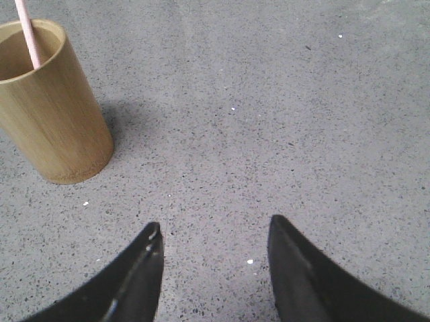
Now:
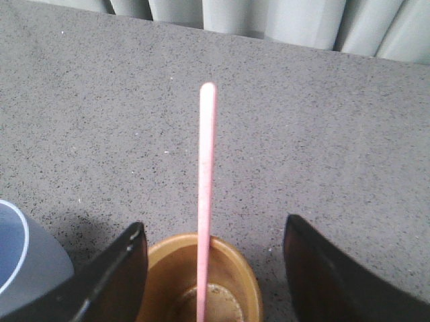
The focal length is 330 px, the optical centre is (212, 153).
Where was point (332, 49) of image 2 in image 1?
out of view
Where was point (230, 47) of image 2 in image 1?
out of view
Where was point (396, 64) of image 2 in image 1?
out of view
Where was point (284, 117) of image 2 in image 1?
[130, 28]
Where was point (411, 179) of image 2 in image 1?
[224, 43]
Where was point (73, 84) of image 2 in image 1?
out of view
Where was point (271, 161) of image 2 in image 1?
[121, 53]
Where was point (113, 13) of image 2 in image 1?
out of view
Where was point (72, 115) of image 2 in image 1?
out of view
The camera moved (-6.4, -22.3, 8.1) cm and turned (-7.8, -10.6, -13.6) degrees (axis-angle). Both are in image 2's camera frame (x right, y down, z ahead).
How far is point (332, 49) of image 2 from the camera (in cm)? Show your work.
In image 1: out of view, so can't triangulate
Estimated depth: about 46.2 cm
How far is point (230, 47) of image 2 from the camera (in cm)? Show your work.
In image 1: out of view, so can't triangulate
Estimated depth: about 46.4 cm
